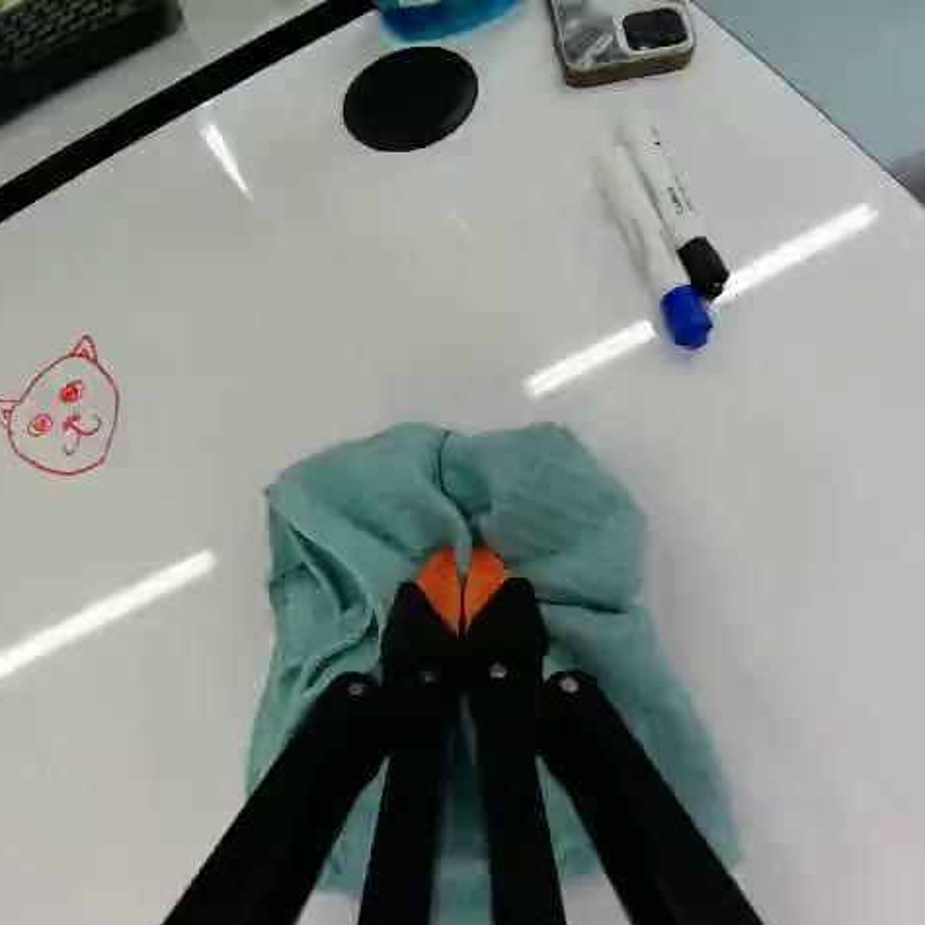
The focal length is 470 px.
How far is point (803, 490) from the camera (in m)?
0.210
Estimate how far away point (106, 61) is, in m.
0.342
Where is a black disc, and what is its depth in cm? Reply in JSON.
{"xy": [412, 100], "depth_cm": 30.0}
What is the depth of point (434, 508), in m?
0.184
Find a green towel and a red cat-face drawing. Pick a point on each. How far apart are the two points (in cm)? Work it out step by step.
Green towel: at (568, 498), depth ≈ 18.2 cm
Red cat-face drawing: at (61, 410), depth ≈ 27.9 cm
Offset across the image ≈ 28.9 cm
Depth offset = 27.9 - 18.2 = 9.7 cm
Distance = √(offset across the image² + depth offset²) = √(28.9² + 9.7²) = 30.5 cm
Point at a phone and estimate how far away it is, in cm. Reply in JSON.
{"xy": [627, 36], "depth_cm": 27.7}
